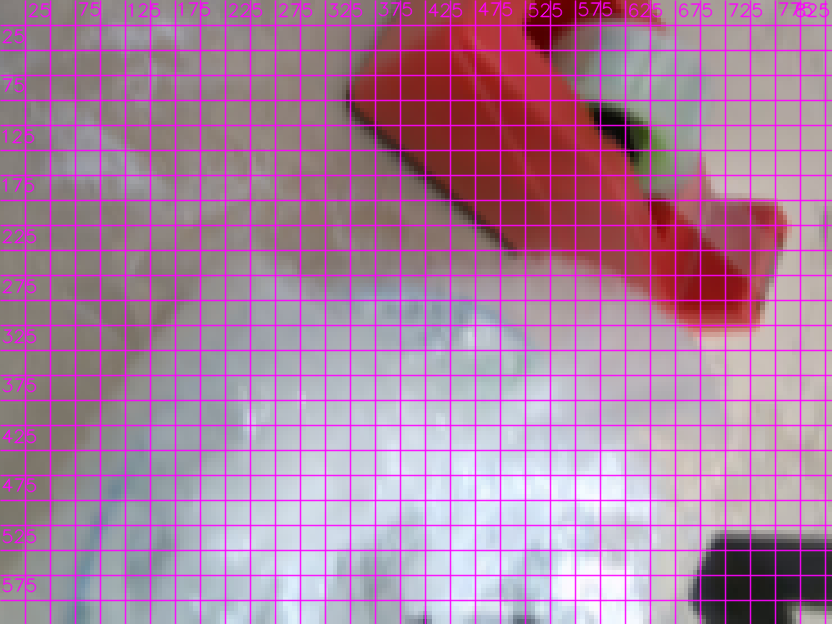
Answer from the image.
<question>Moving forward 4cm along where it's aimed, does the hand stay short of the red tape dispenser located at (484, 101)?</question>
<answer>yes</answer>
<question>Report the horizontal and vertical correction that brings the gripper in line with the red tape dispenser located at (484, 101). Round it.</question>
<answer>The move is 0cm to the right and 6cm up.</answer>
